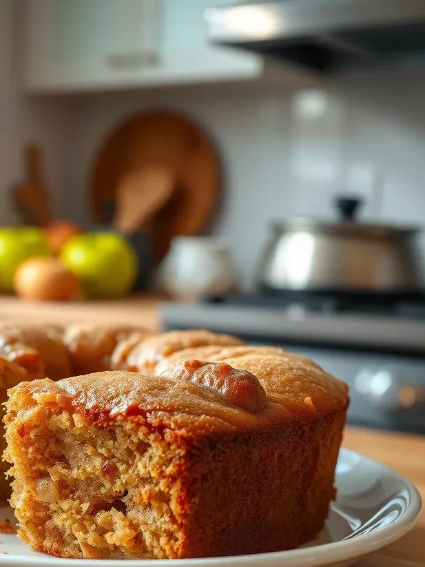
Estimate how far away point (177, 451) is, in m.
0.74
